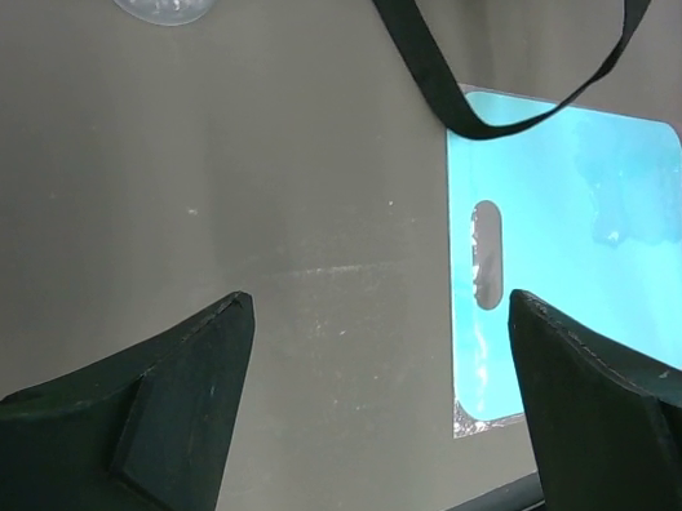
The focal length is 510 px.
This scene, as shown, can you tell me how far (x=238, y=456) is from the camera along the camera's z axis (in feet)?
0.995

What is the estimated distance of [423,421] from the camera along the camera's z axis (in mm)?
358

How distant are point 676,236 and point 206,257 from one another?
1.516 ft

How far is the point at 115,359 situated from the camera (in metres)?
0.099

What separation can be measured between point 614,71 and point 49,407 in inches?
20.28

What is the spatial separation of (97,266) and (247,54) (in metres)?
0.148

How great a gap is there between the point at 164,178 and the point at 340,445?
0.649 feet

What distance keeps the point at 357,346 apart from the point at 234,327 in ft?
0.683

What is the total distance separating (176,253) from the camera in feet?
0.942

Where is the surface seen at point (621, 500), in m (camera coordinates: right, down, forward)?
(0.044, 0.038, 0.077)

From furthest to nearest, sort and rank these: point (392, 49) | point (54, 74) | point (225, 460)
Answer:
point (392, 49), point (54, 74), point (225, 460)

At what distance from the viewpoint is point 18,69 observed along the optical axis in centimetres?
25.5

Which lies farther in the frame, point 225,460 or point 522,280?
point 522,280

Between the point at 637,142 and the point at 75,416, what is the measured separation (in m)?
0.523

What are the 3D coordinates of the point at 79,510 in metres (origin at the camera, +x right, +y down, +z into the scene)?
(-0.036, 0.035, 0.072)

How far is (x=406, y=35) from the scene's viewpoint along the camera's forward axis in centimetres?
34.6

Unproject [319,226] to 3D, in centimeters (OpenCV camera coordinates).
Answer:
(-1.3, -1.9, 32.3)

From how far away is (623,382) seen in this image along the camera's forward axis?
79 millimetres

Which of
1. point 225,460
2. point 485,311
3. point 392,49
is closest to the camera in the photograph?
point 225,460

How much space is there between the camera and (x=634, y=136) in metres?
0.459

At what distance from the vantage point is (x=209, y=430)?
0.117m

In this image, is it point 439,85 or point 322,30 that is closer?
point 322,30

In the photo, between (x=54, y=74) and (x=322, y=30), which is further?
(x=322, y=30)
